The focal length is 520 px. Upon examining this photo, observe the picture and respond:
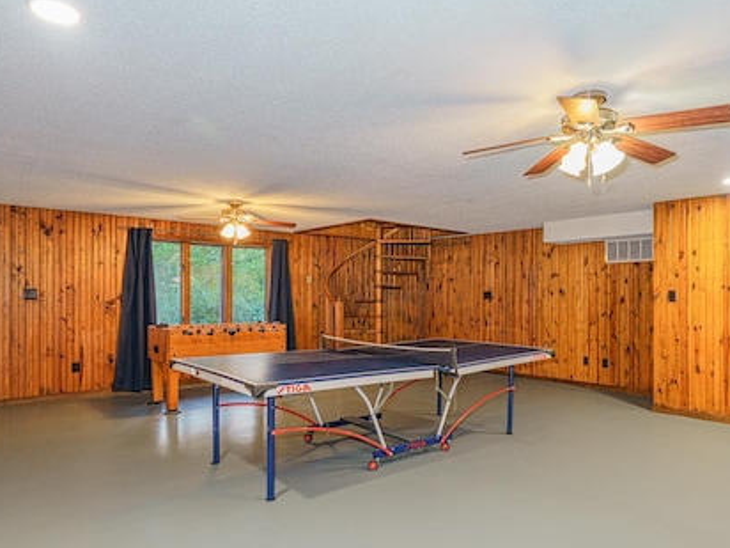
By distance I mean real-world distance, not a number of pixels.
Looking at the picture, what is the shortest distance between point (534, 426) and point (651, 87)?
11.1 feet

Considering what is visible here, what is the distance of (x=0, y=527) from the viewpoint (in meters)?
2.97

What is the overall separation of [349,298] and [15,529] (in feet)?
20.2

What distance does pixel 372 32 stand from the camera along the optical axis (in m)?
1.97

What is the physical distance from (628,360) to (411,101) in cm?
519

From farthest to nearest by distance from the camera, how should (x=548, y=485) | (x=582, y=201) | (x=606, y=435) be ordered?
1. (x=582, y=201)
2. (x=606, y=435)
3. (x=548, y=485)

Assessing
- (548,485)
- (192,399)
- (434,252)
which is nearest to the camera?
(548,485)

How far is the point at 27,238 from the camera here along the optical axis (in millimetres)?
6276

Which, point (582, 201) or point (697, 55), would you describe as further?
point (582, 201)

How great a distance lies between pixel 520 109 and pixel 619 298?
4.64m

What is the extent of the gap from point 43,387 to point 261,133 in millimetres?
4757

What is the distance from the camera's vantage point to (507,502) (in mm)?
3008

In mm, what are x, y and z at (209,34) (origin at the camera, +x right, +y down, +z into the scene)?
(-567, -897, 2069)

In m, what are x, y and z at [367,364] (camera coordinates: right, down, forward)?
(0.04, 0.66, 3.81)

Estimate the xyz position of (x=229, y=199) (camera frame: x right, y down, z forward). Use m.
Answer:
(-1.31, -0.74, 5.42)

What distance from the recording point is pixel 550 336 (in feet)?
23.6

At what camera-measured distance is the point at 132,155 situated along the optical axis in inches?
151

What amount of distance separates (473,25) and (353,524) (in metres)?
2.50

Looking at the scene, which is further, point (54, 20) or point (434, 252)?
point (434, 252)

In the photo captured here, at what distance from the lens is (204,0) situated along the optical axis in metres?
1.84

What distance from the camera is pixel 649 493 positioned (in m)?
3.03

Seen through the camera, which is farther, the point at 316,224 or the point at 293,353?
the point at 316,224

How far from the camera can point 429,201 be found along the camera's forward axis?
536cm
